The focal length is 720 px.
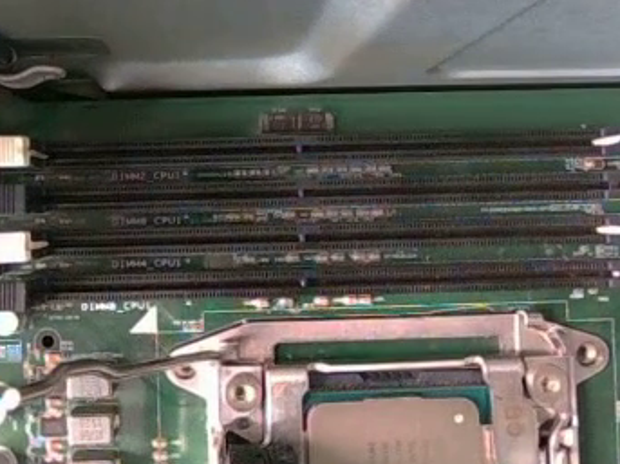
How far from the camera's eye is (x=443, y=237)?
0.565 ft

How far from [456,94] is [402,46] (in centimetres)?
4.4

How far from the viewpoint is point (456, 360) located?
0.173 metres

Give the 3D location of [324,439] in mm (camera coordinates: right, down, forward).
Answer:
(3, 45, 162)

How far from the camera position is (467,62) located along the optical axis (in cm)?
15.3

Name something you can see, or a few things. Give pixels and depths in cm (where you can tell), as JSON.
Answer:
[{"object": "silvery cpu cover", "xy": [548, 430], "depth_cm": 17.4}, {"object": "thin wire locking lever", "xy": [123, 369]}]

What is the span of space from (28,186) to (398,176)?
8.4 cm

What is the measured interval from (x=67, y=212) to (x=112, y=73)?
34 mm

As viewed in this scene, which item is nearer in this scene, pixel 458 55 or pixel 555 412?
pixel 458 55

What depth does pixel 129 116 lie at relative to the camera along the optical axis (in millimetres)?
163

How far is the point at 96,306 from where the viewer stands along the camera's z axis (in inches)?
6.43

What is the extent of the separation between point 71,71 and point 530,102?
0.107 m

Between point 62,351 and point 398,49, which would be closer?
point 398,49

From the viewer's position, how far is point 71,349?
0.534ft

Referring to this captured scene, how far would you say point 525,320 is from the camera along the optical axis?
0.571ft

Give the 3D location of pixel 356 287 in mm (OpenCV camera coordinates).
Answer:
(10, 13, 170)

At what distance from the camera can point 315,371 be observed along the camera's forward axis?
16.7cm

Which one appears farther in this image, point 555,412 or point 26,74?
point 555,412
